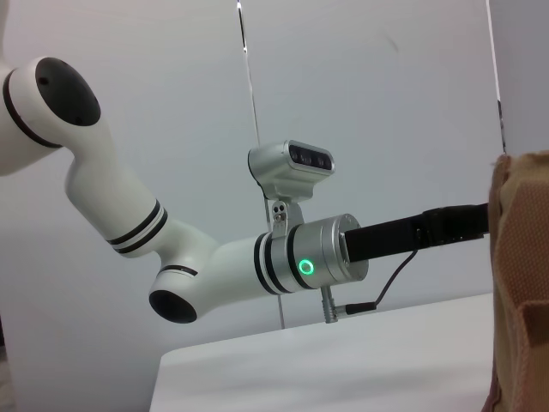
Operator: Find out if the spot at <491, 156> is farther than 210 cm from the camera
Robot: No
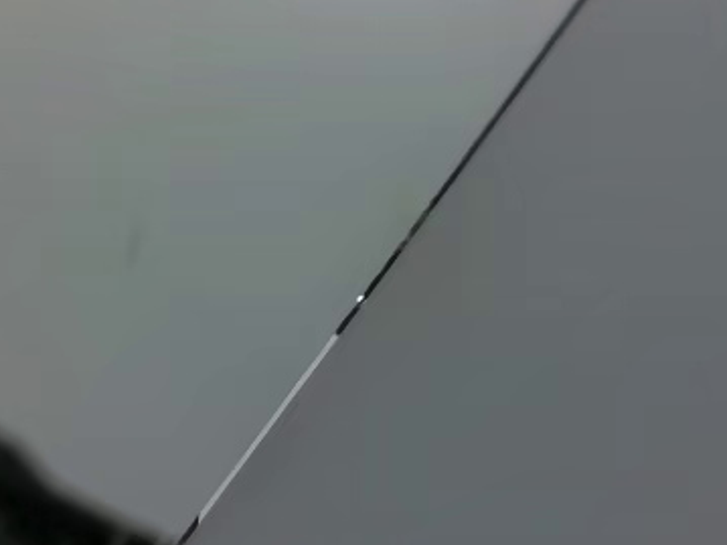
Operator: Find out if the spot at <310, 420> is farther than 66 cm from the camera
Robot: Yes
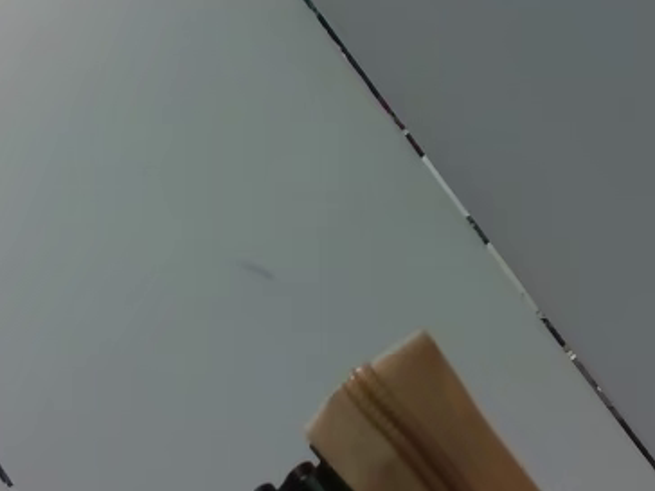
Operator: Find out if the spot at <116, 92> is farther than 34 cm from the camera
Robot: Yes
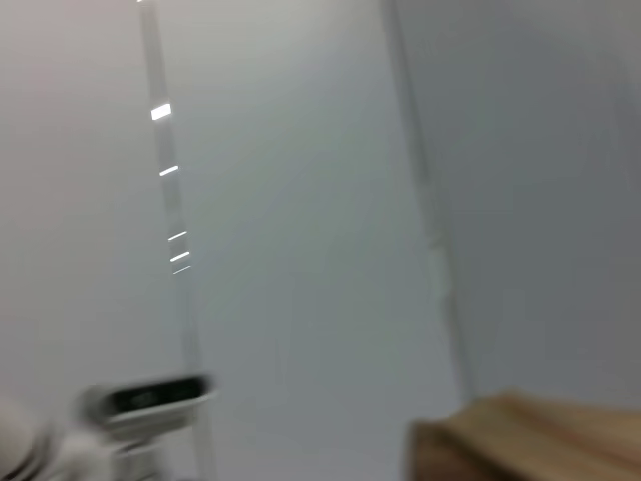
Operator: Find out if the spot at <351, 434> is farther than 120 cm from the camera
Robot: No
